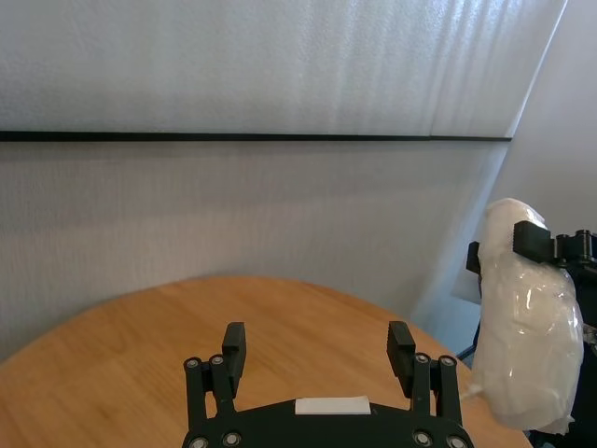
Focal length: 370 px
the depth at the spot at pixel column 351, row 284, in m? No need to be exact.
0.93

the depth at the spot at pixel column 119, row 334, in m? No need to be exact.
0.48

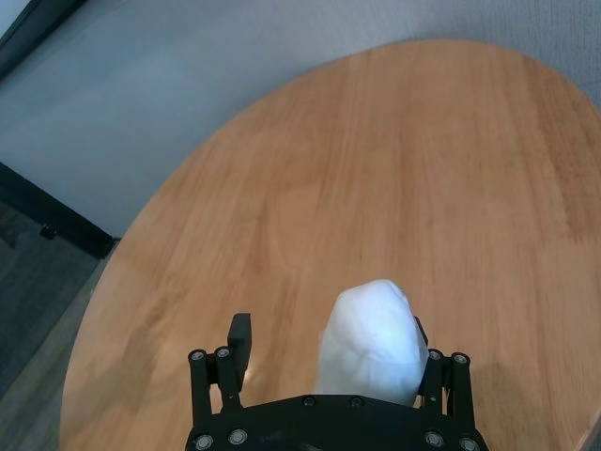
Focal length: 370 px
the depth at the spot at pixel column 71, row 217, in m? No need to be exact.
2.20

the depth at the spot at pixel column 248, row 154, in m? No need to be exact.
0.51

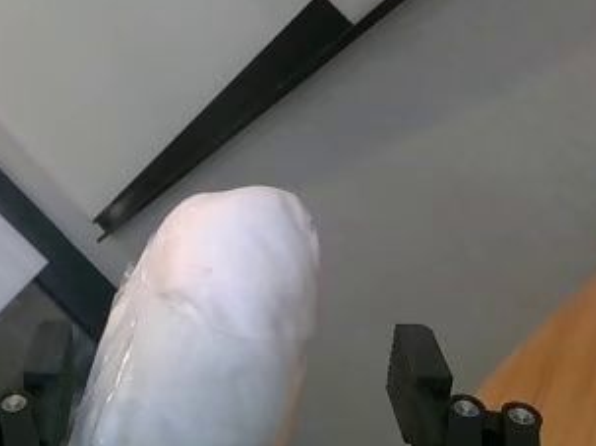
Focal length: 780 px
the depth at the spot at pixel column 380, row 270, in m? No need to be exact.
1.13

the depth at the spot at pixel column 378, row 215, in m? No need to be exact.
1.02

